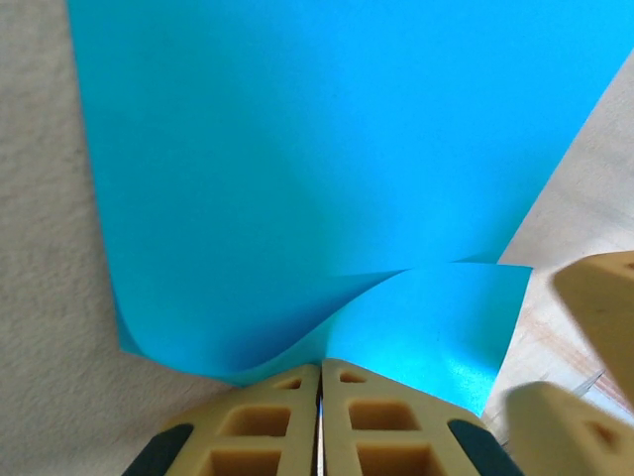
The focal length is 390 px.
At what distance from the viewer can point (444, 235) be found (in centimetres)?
9.0

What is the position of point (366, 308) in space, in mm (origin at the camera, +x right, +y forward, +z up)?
(12, 89, -17)

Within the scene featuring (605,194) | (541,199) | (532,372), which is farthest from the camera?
(532,372)

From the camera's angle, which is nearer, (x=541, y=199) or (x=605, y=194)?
(x=541, y=199)

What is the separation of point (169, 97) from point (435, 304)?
87 mm

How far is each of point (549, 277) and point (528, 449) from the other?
0.094 meters

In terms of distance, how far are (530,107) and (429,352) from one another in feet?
0.242

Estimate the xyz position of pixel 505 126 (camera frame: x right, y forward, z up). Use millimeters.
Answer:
(40, 80, 23)

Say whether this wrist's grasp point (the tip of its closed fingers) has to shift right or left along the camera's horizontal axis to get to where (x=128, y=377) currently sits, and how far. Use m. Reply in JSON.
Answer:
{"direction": "left", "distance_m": 0.031}

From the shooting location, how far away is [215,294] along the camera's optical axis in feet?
0.203

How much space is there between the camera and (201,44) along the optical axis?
0.041 metres

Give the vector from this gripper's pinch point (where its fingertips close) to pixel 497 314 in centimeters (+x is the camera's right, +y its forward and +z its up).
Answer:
(5.4, 2.0, 1.1)

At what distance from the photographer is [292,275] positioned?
70 mm

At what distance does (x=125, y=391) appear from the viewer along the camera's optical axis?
63 millimetres

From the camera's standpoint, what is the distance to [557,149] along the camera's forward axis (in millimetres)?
96

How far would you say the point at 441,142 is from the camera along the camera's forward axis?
0.236 ft

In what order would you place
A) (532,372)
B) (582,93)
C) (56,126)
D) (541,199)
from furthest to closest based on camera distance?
(532,372)
(541,199)
(582,93)
(56,126)

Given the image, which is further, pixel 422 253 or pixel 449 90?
pixel 422 253

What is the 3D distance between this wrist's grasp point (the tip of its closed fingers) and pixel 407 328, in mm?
29

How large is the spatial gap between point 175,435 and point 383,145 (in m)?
0.058

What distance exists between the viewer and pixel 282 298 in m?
0.072

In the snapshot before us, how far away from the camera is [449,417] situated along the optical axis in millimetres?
64

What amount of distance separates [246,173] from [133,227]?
16 mm

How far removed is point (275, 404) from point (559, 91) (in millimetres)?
88

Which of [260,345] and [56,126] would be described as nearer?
[56,126]

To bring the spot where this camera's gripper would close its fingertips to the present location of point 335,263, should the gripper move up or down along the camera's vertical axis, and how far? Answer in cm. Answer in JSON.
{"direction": "up", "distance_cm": 2.9}

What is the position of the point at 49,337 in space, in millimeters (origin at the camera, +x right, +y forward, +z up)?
(-35, 50, -13)
